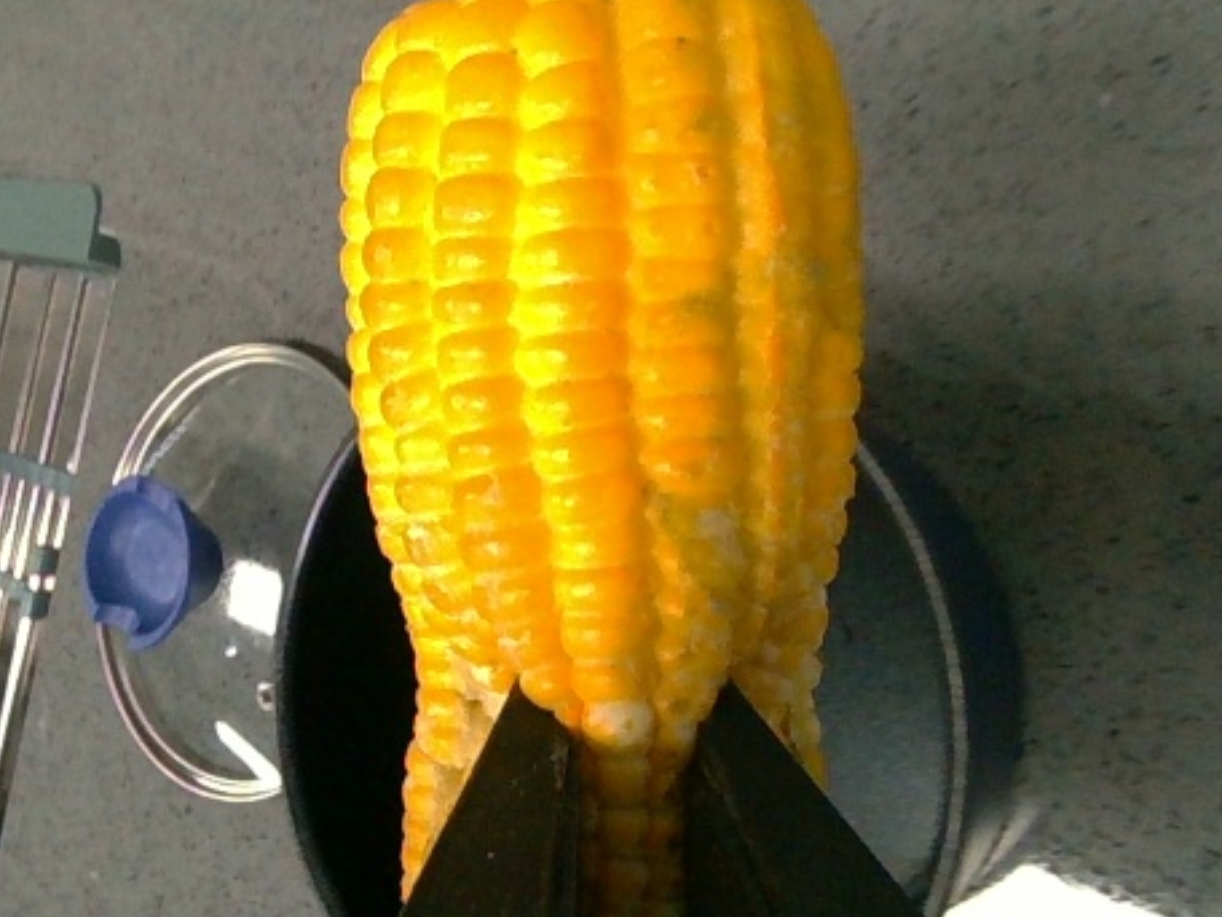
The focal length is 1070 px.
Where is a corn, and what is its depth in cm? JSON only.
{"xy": [601, 248], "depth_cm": 8.6}
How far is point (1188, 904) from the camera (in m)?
0.225
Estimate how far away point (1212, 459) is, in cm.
23.0
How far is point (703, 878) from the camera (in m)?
0.082
